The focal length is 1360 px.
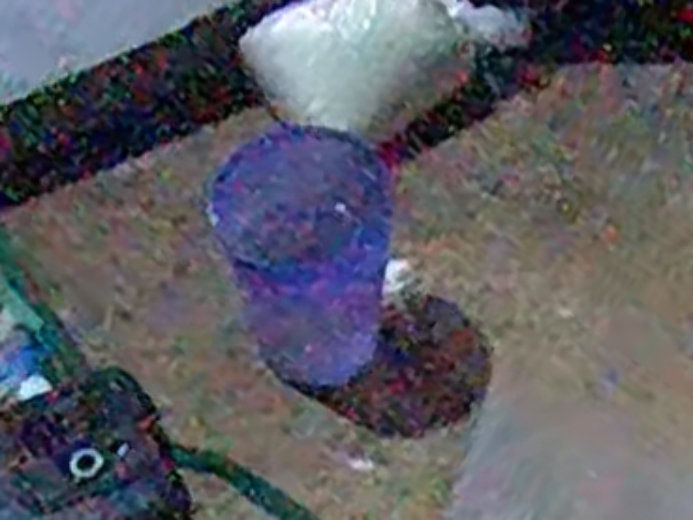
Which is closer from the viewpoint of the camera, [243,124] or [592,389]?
[592,389]

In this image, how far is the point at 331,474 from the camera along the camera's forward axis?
59.4 cm

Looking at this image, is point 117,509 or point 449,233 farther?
point 449,233

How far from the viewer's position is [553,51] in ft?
2.301

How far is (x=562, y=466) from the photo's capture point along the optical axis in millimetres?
571

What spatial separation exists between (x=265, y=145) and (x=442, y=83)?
0.096m

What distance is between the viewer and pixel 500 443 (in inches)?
23.28

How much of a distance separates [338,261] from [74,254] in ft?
0.415

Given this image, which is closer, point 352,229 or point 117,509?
point 117,509

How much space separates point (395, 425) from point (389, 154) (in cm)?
14.4

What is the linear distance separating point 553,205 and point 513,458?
5.67 inches

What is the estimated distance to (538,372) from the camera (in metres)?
0.608

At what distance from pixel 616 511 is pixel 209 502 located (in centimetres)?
17.3

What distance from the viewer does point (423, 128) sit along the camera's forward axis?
2.243 feet

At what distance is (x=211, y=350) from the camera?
628 mm

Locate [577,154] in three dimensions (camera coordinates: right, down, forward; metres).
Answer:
(0.117, -0.053, 0.682)

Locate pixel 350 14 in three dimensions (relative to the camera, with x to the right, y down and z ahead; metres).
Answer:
(0.002, -0.126, 0.691)

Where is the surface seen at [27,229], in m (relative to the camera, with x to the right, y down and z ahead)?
(-0.154, -0.015, 0.667)

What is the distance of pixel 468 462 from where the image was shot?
588mm

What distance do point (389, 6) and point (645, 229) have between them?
0.571ft

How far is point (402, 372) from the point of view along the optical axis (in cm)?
61.9
